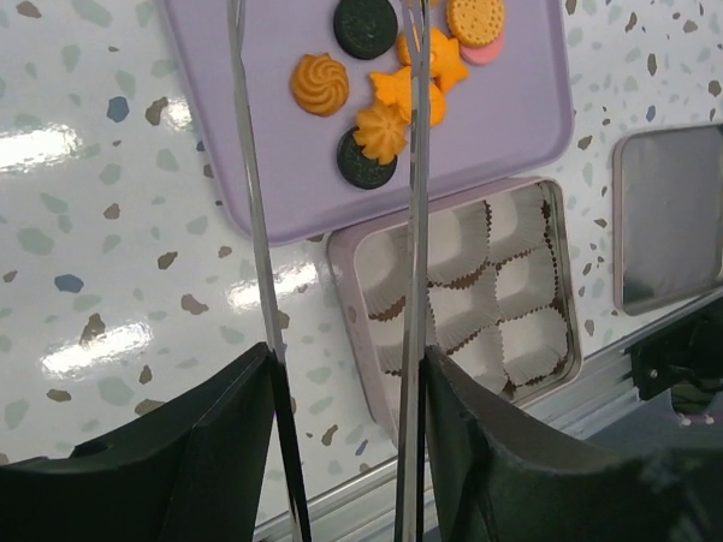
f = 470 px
(1) Measure the cookies @ column 391, row 89 to the surface at column 314, row 508, straight line. Report lengths in cm. Roughly is fine. Use a full sentence.
Solution: The actual distance between the cookies @ column 391, row 89 and the surface at column 314, row 508 is close to 34 centimetres.
(2) For the surface at column 77, row 4 and the surface at column 516, row 37, whose distance to the camera is larger? Use a full sentence.
Solution: Between the surface at column 516, row 37 and the surface at column 77, row 4, the one that lies farther from the camera is the surface at column 516, row 37.
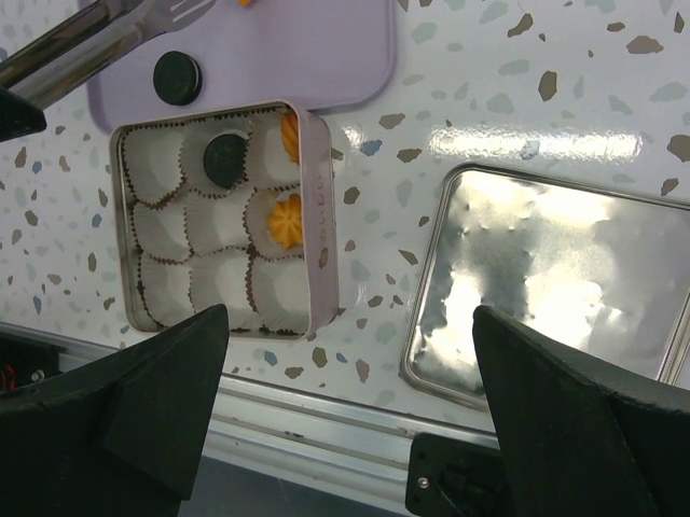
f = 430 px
(3) Measure the bench @ column 518, row 97 to the upturned lid @ column 539, row 280, straight line. Report lengths in cm. Roughly is fine. Use a full sentence.
Solution: The actual distance between the bench @ column 518, row 97 and the upturned lid @ column 539, row 280 is close to 14 centimetres.
(4) For the surface at column 498, row 352 and the bench @ column 518, row 97, whose distance to the camera is larger? Use a full sentence.
Solution: Between the bench @ column 518, row 97 and the surface at column 498, row 352, the one that lies farther from the camera is the bench @ column 518, row 97.
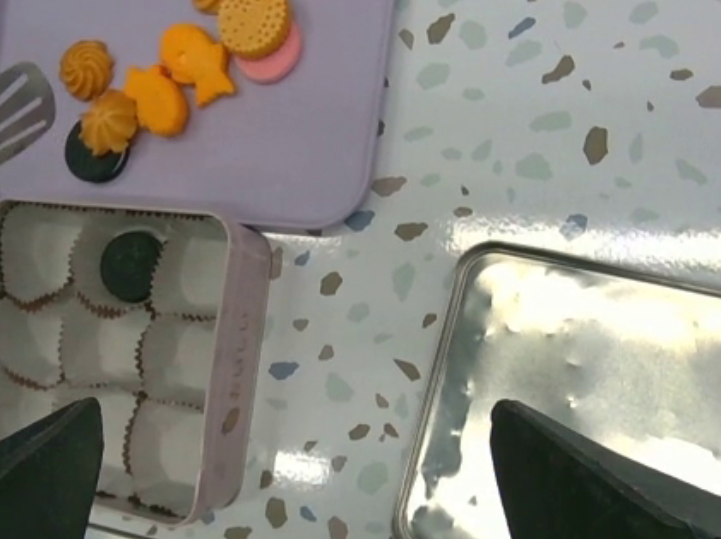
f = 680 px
(5) Measure the surface at column 636, row 526 to the surface at column 315, row 245, straight line. Report lengths in cm. Roughly is fine. Use a full sentence.
Solution: The actual distance between the surface at column 636, row 526 and the surface at column 315, row 245 is close to 34 centimetres.
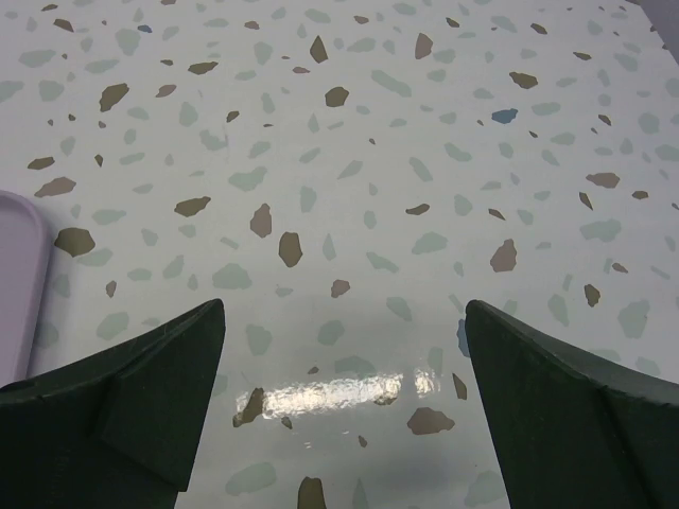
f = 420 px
(6) Measure the surface at column 166, row 303 to the tray @ column 13, row 292, straight line. Report lengths in cm. Roughly is fine. Use a full sentence.
Solution: The actual distance between the surface at column 166, row 303 and the tray @ column 13, row 292 is close to 7 centimetres.
